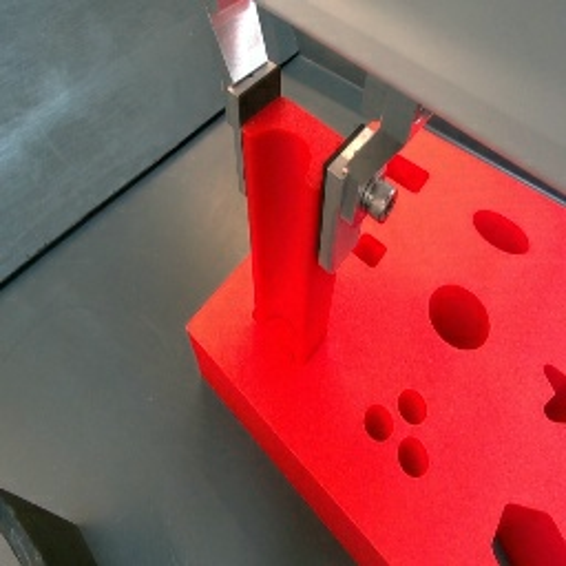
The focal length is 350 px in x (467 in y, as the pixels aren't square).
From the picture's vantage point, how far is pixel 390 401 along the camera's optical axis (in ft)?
0.575

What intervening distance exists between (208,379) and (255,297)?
0.224 feet

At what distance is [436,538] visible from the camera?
14.6cm

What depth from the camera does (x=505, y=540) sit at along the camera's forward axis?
0.576 ft

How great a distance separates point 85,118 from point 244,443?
0.853 feet

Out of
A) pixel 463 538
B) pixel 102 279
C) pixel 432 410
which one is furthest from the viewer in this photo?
pixel 102 279

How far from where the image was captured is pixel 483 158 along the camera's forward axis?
0.337 meters

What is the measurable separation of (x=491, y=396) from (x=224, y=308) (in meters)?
0.149

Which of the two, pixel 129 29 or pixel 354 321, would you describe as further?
pixel 129 29

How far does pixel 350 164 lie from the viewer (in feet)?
0.352

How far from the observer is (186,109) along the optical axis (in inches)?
14.05

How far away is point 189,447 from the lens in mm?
216

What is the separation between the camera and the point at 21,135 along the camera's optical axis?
0.286 meters

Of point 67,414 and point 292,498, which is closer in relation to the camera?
point 292,498

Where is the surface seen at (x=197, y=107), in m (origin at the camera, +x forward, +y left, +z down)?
(0.362, 0.083, -0.139)

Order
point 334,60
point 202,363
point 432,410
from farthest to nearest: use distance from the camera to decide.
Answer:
point 334,60, point 202,363, point 432,410

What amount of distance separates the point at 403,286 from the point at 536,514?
0.335ft

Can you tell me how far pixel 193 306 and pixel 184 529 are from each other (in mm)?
116

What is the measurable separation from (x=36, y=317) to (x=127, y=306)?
2.71 inches

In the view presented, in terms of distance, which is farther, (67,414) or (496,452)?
(67,414)

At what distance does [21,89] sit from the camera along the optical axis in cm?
28.8

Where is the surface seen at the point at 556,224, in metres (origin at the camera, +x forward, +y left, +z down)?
(0.229, -0.187, -0.029)

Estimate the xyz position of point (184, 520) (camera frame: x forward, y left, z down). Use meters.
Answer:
(0.198, 0.053, 0.103)
